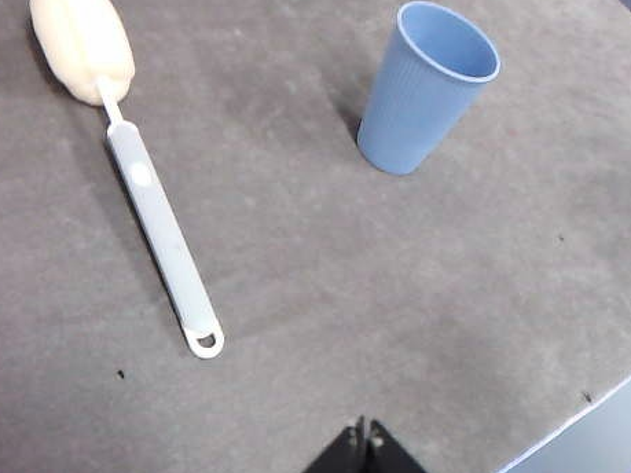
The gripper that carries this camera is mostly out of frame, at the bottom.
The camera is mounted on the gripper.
How far left/right, up/down and in/out from the fingertips is the cup brush at (150, 206), in mm? Format: JSON Use signs: + is left and up and forward.
Answer: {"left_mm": 128, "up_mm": 2, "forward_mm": 265}
